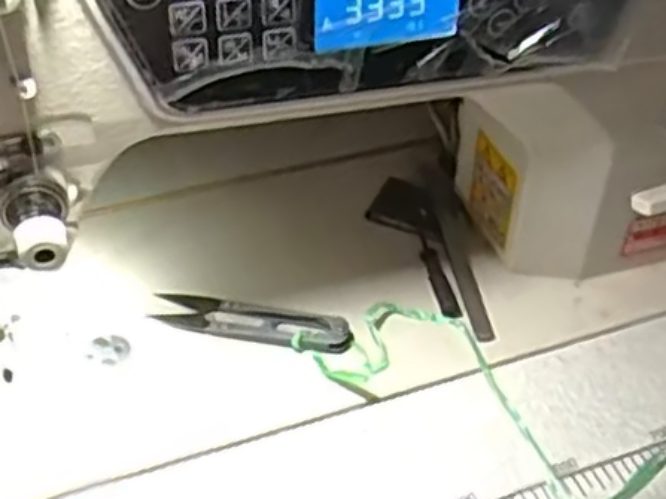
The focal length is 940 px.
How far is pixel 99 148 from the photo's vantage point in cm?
35.2

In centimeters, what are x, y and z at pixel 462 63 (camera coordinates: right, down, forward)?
(5.1, -7.3, 36.6)

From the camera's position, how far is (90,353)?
17.79 inches

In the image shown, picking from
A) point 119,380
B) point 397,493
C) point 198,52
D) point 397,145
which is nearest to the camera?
point 198,52

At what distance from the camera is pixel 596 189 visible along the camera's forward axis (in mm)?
447

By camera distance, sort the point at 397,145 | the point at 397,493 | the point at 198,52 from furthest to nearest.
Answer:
the point at 397,145
the point at 397,493
the point at 198,52

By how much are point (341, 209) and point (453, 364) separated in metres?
0.124

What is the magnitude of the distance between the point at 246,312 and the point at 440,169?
14.7 cm

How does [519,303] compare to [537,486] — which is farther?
[519,303]

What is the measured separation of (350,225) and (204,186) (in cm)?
8.8

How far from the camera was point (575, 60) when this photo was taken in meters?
0.369

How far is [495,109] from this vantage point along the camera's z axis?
16.78 inches

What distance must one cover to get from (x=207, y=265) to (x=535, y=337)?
175 millimetres

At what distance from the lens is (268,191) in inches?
21.19

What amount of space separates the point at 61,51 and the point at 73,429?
0.597ft

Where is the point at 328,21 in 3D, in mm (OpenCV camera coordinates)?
(-2, -83, 342)

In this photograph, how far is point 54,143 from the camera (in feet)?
1.130

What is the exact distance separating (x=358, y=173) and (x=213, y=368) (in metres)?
0.156

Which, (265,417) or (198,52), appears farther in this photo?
(265,417)

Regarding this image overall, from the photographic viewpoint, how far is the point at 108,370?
0.447 meters

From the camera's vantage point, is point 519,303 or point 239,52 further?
point 519,303

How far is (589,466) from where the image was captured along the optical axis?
0.404m

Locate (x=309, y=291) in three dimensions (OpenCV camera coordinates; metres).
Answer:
(-0.012, 0.022, 0.490)
